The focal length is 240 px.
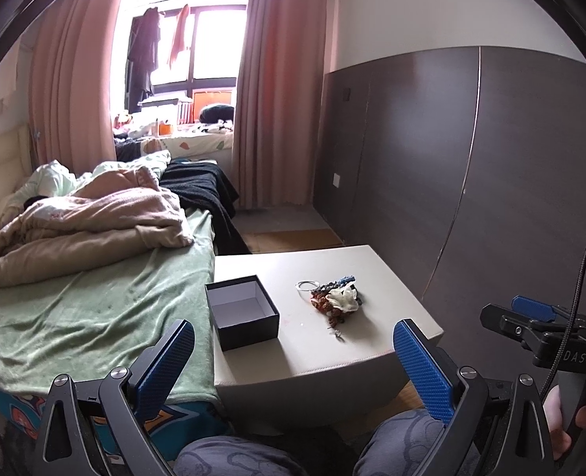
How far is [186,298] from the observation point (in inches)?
18.08

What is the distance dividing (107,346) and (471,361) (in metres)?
1.038

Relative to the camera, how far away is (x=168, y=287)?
472mm

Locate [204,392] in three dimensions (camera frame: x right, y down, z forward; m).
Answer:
(-0.130, 0.224, 0.283)

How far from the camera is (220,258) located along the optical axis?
1.939 ft

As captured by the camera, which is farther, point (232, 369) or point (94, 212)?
point (94, 212)

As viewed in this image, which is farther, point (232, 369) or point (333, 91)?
point (333, 91)

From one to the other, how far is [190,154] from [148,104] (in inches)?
24.22

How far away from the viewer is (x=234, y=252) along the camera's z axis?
1.086m

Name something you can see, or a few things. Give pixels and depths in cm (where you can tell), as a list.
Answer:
- bed (94, 304): 38.4 cm
- dark wardrobe wall (467, 174): 63.5 cm
- small earring (338, 334): 40.4 cm
- low grey table (377, 343): 38.3 cm
- thin ring-shaped bracelet (305, 285)

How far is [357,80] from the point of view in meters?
1.215

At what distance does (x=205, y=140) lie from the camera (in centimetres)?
168.7

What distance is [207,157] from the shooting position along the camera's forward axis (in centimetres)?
174.0

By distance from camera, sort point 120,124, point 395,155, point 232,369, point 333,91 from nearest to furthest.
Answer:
point 232,369 < point 395,155 < point 333,91 < point 120,124

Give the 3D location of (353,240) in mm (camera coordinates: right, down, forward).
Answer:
(374, 13, 1476)

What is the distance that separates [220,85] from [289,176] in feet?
4.915

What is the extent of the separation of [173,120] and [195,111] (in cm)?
25.0

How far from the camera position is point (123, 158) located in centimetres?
149.7
